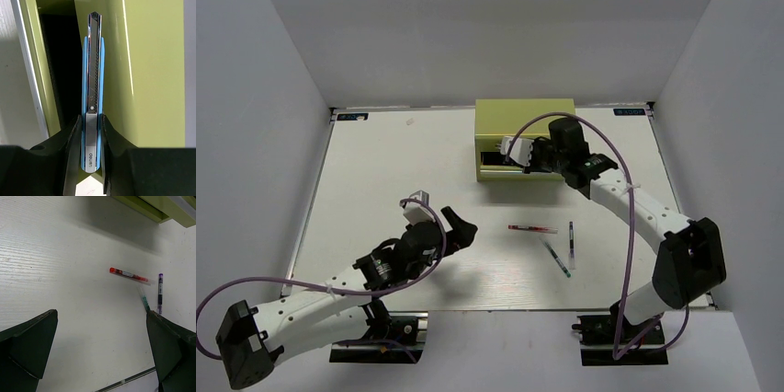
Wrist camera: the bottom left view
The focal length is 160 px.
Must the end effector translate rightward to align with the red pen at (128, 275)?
yes
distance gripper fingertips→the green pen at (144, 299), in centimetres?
26.3 centimetres from the fingertips.
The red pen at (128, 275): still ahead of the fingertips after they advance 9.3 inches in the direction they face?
no
